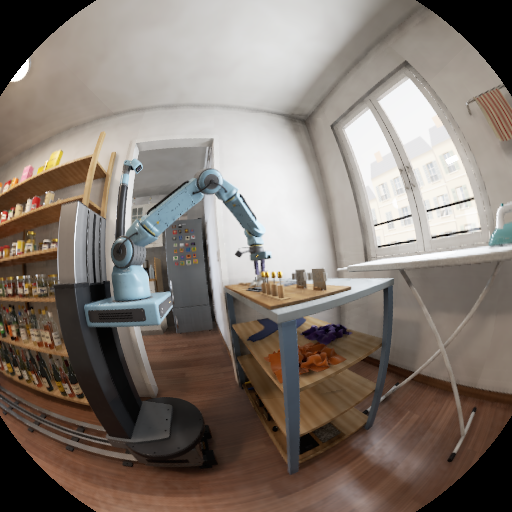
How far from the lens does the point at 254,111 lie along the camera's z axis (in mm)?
1445

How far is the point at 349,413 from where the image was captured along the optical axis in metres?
0.63

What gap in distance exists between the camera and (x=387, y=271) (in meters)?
1.03

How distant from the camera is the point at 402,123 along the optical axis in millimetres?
2379

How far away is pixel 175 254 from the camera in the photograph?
253.1 cm

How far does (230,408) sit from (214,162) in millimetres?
1780

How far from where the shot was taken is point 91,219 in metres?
0.51

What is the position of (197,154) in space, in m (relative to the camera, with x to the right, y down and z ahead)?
(-0.787, -1.366, 2.099)

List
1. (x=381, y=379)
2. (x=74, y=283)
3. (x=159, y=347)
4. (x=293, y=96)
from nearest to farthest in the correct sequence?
(x=74, y=283) < (x=381, y=379) < (x=293, y=96) < (x=159, y=347)

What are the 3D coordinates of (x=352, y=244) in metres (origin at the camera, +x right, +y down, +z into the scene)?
(0.790, -0.094, 1.345)

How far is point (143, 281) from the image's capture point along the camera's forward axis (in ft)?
1.81

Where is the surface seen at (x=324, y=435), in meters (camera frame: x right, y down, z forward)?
(0.324, 0.850, 0.514)

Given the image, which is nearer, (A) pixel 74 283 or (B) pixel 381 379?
(A) pixel 74 283

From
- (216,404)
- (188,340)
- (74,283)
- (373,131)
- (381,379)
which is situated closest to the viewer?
(74,283)

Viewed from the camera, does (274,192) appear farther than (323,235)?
No

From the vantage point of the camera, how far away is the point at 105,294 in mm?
581

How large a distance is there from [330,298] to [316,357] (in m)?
0.24

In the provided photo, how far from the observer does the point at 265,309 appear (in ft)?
1.51

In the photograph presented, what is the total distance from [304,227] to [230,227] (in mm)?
616

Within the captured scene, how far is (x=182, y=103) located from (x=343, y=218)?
1.83 m

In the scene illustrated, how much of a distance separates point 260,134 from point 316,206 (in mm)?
854

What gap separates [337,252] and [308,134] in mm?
1311

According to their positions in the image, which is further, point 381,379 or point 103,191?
point 103,191
